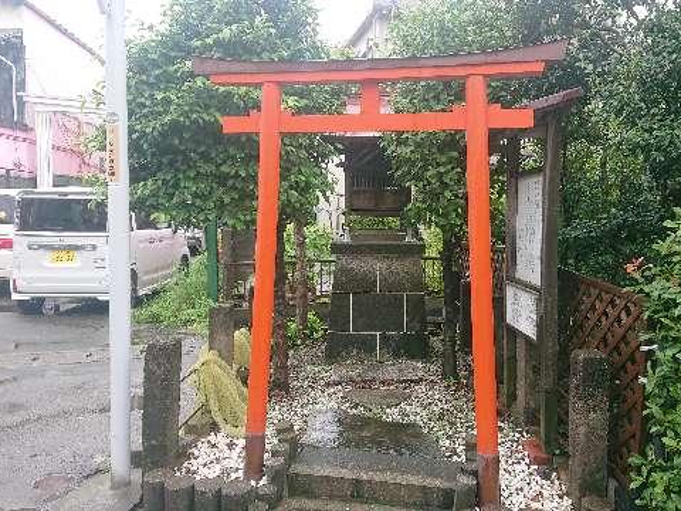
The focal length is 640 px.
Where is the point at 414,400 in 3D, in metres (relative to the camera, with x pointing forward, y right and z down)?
(7.49, 0.88, 1.72)

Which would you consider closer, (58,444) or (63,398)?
(58,444)

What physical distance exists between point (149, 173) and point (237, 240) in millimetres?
6388

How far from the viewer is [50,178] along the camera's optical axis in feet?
71.3

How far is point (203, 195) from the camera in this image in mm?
6917

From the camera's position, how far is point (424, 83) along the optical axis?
711 cm

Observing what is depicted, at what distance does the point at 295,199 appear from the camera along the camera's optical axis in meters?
7.02

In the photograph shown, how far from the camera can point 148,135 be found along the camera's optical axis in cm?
672

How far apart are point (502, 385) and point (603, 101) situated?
3.38 meters

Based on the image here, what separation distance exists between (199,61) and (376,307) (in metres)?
5.19

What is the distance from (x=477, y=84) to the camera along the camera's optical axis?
493 centimetres

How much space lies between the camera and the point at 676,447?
3.90 meters

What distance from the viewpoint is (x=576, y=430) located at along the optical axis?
4.59 metres

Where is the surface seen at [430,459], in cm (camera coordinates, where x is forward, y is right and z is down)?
(559, 80, 180)

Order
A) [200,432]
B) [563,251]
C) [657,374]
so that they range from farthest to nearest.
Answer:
[563,251], [200,432], [657,374]

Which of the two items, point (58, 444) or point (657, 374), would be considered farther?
point (58, 444)

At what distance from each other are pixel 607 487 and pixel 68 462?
16.3ft

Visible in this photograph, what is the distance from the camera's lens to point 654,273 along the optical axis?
166 inches

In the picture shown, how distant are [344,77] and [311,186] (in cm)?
225

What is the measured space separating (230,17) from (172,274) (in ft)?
34.6

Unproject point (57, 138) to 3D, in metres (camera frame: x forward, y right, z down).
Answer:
(24.22, -10.46, -4.34)

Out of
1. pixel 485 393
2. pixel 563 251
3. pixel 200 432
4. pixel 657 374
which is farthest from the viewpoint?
pixel 563 251

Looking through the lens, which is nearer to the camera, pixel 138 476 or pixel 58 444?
pixel 138 476
